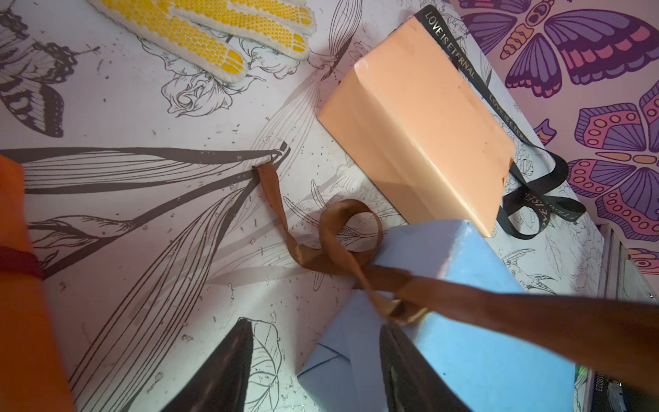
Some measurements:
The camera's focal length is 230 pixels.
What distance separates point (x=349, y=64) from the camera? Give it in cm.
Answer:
About 26.4cm.
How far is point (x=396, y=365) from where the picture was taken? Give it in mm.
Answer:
About 82mm.
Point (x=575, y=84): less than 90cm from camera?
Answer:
Yes.
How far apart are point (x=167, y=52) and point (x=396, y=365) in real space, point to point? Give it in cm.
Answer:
About 23.7cm.
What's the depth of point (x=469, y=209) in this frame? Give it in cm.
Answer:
About 18.2cm.
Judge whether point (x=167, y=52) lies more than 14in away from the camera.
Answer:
No.
